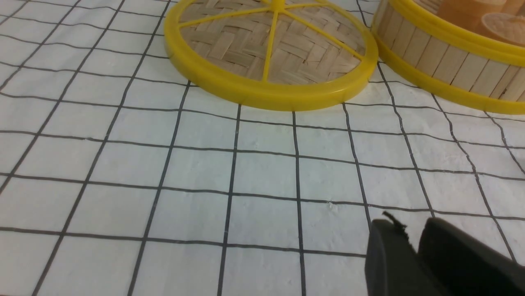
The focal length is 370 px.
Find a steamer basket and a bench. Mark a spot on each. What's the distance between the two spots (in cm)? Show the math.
Steamer basket: at (446, 65), depth ~ 35.6 cm
Bench: at (262, 172), depth ~ 27.2 cm
Difference across the image ~ 20.0 cm
Depth difference = 35.6 - 27.2 = 8.4 cm
Total distance = sqrt(difference across the image**2 + depth difference**2) = sqrt(20.0**2 + 8.4**2) = 21.7 cm
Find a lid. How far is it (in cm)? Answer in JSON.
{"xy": [271, 49], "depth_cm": 34.5}
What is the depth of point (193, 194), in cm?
25.0
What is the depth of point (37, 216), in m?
0.225
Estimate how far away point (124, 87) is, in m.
0.319
